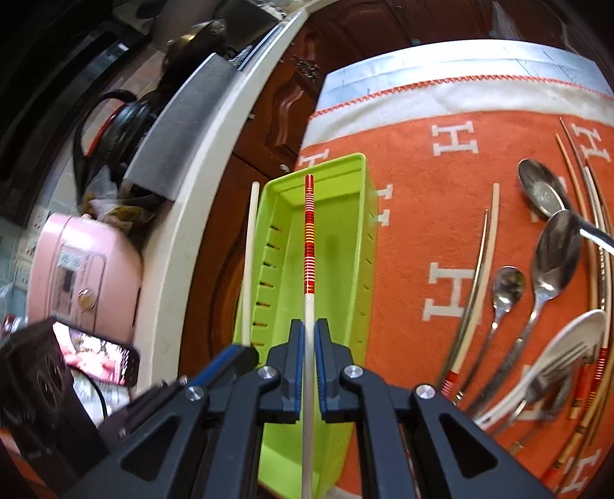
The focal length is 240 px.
Input: Compute the depth of the spot at pixel (218, 286) in camera coordinates. In millimetres, please. Leave out the unit.
Output: 327
Input: Which lies at a shorter distance from the camera: the spot at pixel (340, 377) or the spot at pixel (458, 328)?
Output: spot at pixel (340, 377)
Input: How far away does the spot at pixel (320, 343) sit from the point where this was shot? In millimetres, please. Leave out the unit.
Output: 102
Input: Is it more than 200 mm from the camera to the spot at pixel (221, 106)? Write 1 for yes and 0 for no.
Output: 1
Input: Note to self: check how much farther the spot at pixel (274, 147) is from the camera than the spot at pixel (405, 117). In millimetres, please. Leave out the unit.
Output: 207
